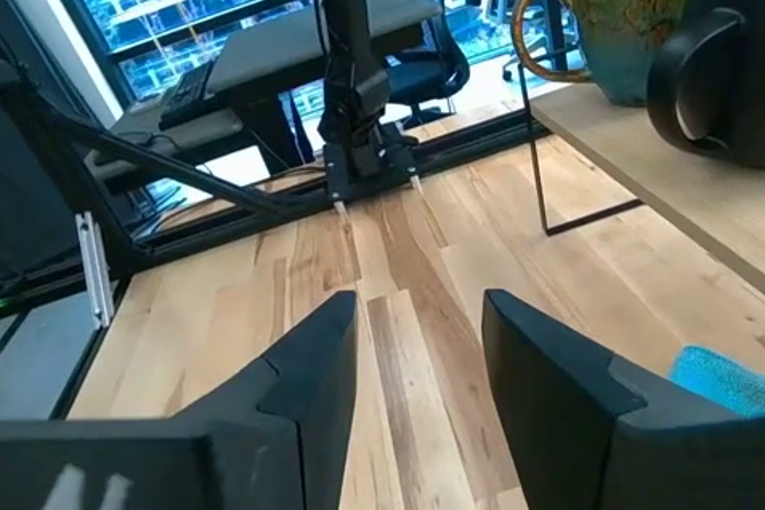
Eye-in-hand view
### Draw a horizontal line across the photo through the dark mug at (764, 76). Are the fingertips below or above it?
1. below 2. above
1

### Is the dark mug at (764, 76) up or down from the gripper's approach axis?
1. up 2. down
1

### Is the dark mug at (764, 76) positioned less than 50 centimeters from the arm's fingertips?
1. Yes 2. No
1

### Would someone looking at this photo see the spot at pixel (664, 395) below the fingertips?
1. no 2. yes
2

